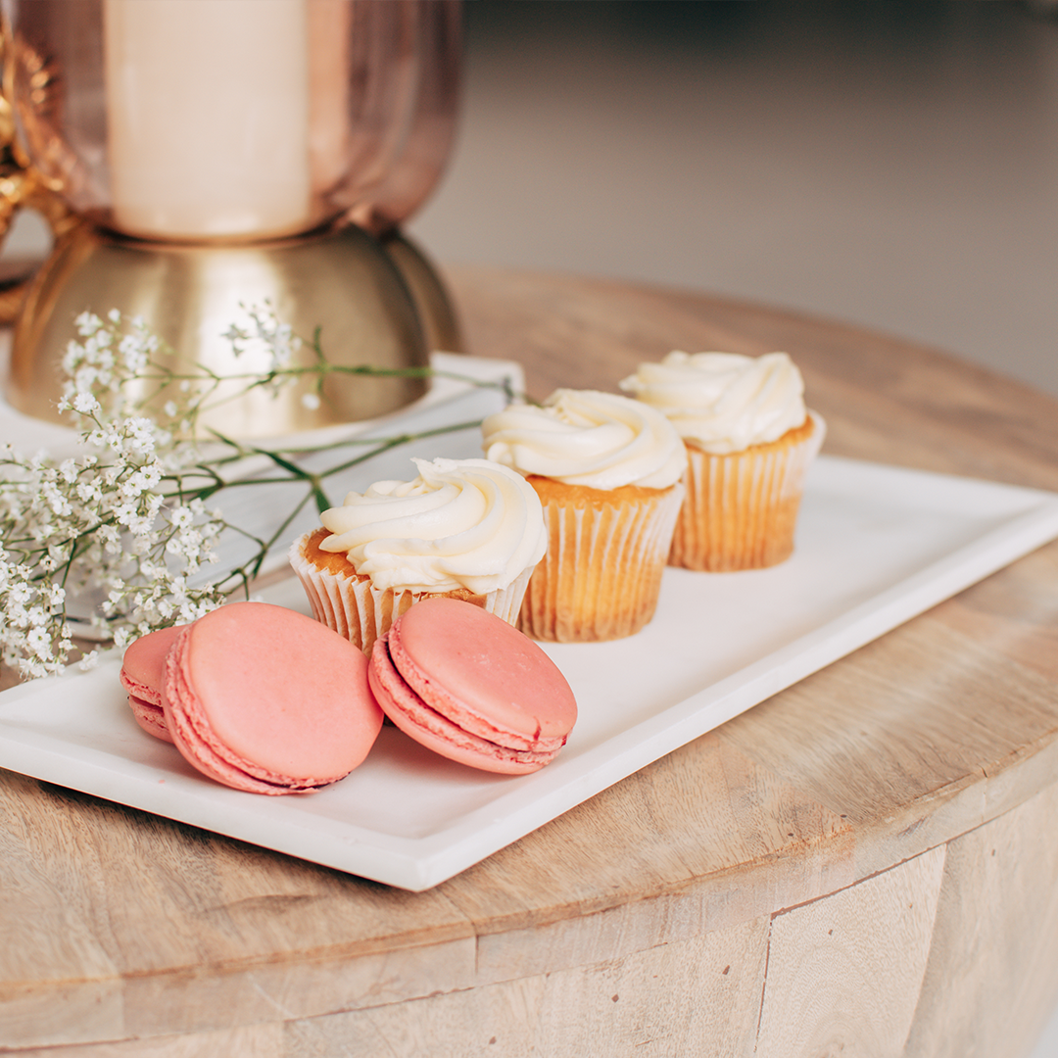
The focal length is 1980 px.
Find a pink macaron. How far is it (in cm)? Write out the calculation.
Location: (267, 699)
Edge pixels: (167, 661), (375, 738)
Span in pixels = sqrt((375 - 167)^2 + (738 - 661)^2) = 222 px
Physical span ≈ 4.8 cm
Distance = focal length * physical span / span in pixels = 1980 * 4.8 / 222 = 42.8 cm
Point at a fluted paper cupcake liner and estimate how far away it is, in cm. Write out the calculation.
Location: (381, 605)
Edge pixels: (305, 593), (520, 605)
Span in pixels = sqrt((520 - 305)^2 + (605 - 593)^2) = 215 px
Physical span ≈ 5.3 cm
Distance = focal length * physical span / span in pixels = 1980 * 5.3 / 215 = 48.8 cm
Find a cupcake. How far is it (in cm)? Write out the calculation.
Location: (421, 546)
Edge pixels: (303, 582), (540, 512)
Span in pixels = sqrt((540 - 303)^2 + (582 - 512)^2) = 247 px
Physical span ≈ 5.9 cm
Distance = focal length * physical span / span in pixels = 1980 * 5.9 / 247 = 47.3 cm
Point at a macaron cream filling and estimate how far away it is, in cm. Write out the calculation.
Location: (448, 724)
Edge pixels: (371, 671), (543, 764)
Span in pixels = sqrt((543 - 371)^2 + (764 - 671)^2) = 196 px
Physical span ≈ 4.3 cm
Distance = focal length * physical span / span in pixels = 1980 * 4.3 / 196 = 43.4 cm
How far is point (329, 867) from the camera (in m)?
0.42
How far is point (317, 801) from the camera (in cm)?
42.9
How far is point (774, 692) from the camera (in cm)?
49.0
